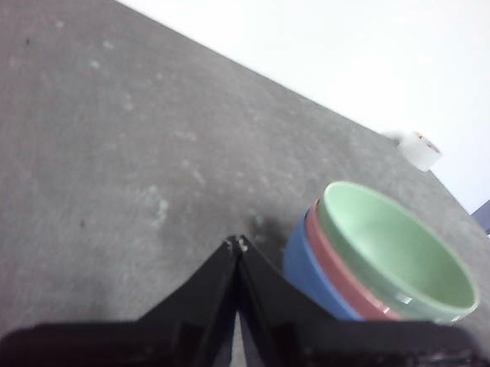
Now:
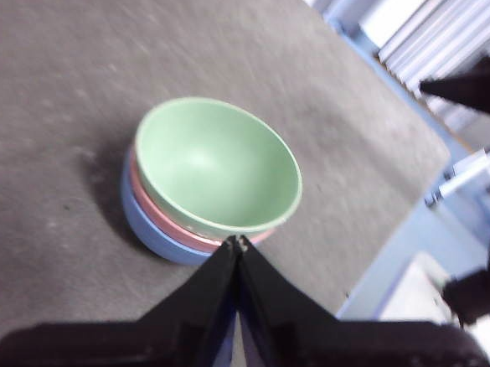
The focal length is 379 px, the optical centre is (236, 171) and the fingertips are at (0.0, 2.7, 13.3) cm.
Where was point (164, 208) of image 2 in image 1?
[339, 249]
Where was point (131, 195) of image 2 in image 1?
[303, 238]
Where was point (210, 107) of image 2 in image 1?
[379, 201]
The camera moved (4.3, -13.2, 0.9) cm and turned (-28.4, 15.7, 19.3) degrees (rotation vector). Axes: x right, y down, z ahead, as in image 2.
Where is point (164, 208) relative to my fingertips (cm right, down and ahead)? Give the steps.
In image 1: (339, 249)
Lens distortion: small
Corrected for the turn = (339, 249) rotated by (28.4, -15.7, -19.3) degrees = (222, 38)
Shift in y = 38 − 208 = -170 px
Pixels from centre = 38 − 171 = -133 px
Depth = (focal length × move down − pixels from centre × move ahead) ÷ shift = (379 × (-13.2) − (-133) × 0.9) ÷ (-170) = (-5002.8 − (-119.7)) ÷ (-170) = -4883.1 ÷ (-170) = 28.7 cm
Right of the camera = (x − centre x) × depth ÷ focal length = (164 − 236) × 28.7 ÷ 379 = -5.5 cm
Down from the camera = (y − centre y) × depth ÷ focal length = (208 − 171) × 28.7 ÷ 379 = 2.8 cm
From the fingertips = (right, down, depth) − fingertips = (-5.5, 2.8, 28.7) − (0.0, 2.7, 13.3) = (-5.5, 0.1, 15.4) cm
Between the fingers? no
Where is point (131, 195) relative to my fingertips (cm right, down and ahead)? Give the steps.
In image 1: (303, 238)
Lens distortion: small
Corrected for the turn = (303, 238) rotated by (28.4, -15.7, -19.3) degrees = (185, 39)
Shift in y = 39 − 195 = -156 px
Pixels from centre = 39 − 171 = -132 px
Depth = (focal length × move down − pixels from centre × move ahead) ÷ shift = (379 × (-13.2) − (-132) × 0.9) ÷ (-156) = (-5002.8 − (-118.8)) ÷ (-156) = -4884 ÷ (-156) = 31.3 cm
Right of the camera = (x − centre x) × depth ÷ focal length = (131 − 236) × 31.3 ÷ 379 = -8.7 cm
Down from the camera = (y − centre y) × depth ÷ focal length = (195 − 171) × 31.3 ÷ 379 = 2.0 cm
From the fingertips = (right, down, depth) − fingertips = (-8.7, 2.0, 31.3) − (0.0, 2.7, 13.3) = (-8.7, -0.7, 18.0) cm
Between the fingers? no
